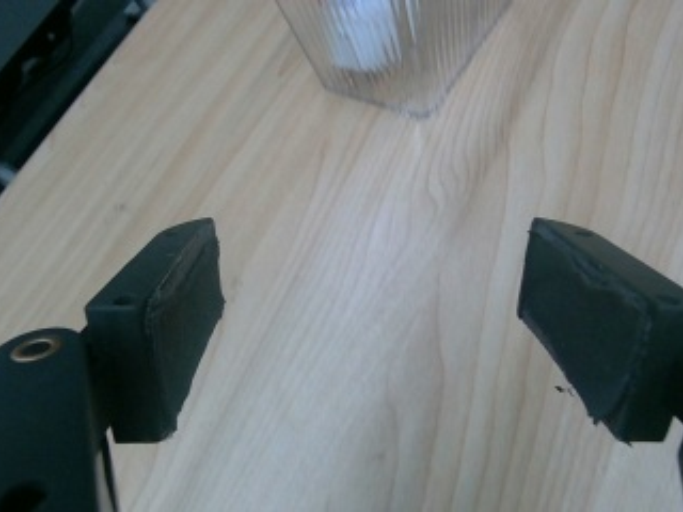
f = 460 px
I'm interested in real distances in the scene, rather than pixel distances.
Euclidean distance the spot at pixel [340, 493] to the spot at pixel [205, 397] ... 3 inches
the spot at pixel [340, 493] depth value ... 8 inches
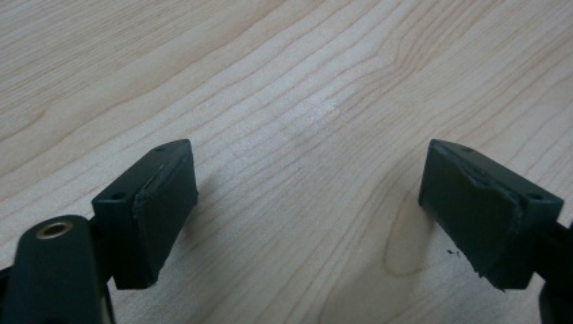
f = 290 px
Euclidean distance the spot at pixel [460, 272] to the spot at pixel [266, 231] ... 3 inches
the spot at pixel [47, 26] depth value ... 6 inches
